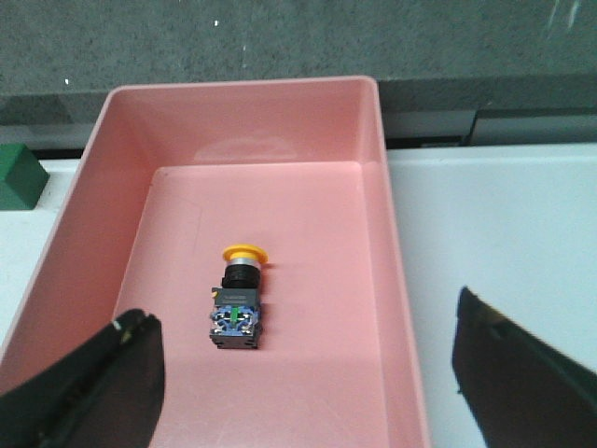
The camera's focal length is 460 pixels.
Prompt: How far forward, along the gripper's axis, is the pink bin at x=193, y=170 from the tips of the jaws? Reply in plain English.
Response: The approach-axis offset between the TCP and the pink bin is 36.8 cm.

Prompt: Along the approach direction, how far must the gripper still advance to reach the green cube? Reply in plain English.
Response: Looking down the gripper's axis, the fingertips are behind the green cube by 33.9 cm.

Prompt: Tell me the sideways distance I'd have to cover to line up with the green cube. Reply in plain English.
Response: The left/right displacement of the green cube relative to the tool tip is 27.3 cm left.

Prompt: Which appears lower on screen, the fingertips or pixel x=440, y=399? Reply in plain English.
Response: Pixel x=440, y=399 is lower in the photo.

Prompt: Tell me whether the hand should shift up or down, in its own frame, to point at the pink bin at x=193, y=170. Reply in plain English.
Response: To aim directly at the pink bin at x=193, y=170, the end effector must shift, in its own frame, down.

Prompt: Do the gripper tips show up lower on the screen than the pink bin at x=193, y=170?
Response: Yes.

